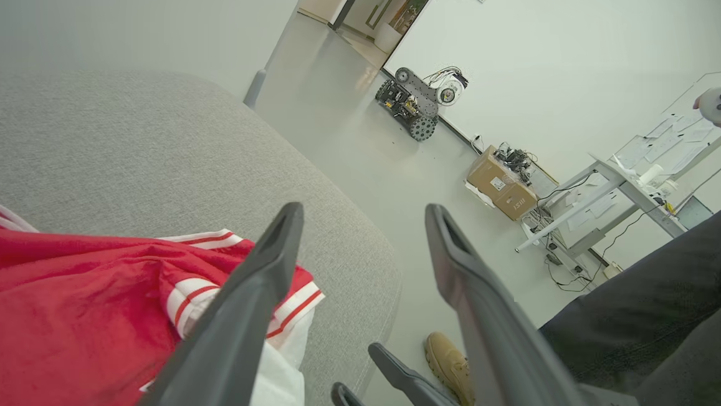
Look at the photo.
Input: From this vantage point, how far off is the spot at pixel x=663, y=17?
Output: ~2.616 m
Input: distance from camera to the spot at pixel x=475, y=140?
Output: ~3.586 m
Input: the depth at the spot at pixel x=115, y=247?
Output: ~0.189 m
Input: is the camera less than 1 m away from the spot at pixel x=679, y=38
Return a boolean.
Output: false
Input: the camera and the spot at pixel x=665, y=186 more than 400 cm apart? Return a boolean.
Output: false
